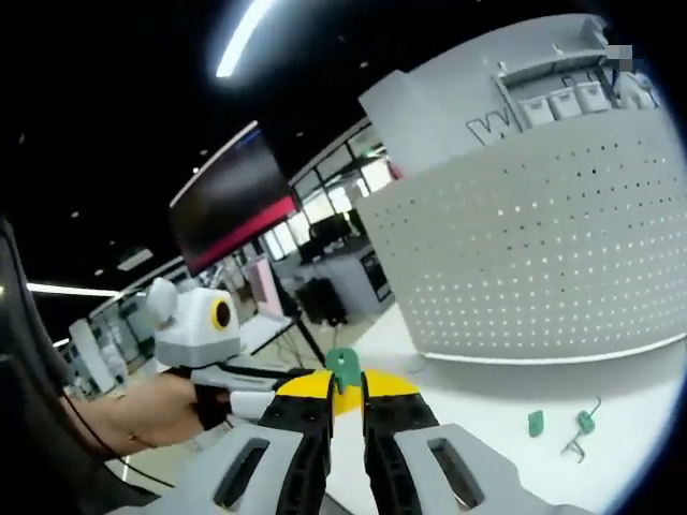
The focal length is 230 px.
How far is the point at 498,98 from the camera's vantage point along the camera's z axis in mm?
1567

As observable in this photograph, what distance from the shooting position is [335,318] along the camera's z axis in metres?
2.767

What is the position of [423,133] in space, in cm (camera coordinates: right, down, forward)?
(90.1, -157.3, 228.0)

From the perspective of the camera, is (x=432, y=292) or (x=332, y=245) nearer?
(x=432, y=292)

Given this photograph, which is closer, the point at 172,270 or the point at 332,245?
the point at 332,245

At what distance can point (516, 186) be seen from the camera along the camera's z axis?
216 millimetres

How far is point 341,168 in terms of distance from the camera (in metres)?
4.132

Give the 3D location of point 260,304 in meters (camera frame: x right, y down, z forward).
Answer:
(-0.383, 0.170, 0.938)

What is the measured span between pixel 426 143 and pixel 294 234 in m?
3.774

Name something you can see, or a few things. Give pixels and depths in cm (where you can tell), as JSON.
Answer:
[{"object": "pegboard", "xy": [537, 268], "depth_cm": 23.7}, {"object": "spare wire hook", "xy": [574, 441]}, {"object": "tabletop", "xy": [494, 402], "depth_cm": 26.7}, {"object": "green clip", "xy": [536, 424]}]

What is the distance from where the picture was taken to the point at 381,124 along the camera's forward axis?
253.7cm

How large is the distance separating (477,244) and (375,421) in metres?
0.302

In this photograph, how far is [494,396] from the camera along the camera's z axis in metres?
0.279

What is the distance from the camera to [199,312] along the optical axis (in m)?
0.145

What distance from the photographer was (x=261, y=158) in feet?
1.971

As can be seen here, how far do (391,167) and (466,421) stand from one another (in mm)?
2826

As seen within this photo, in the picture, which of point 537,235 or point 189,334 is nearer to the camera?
point 189,334

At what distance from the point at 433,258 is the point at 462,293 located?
7.9 centimetres
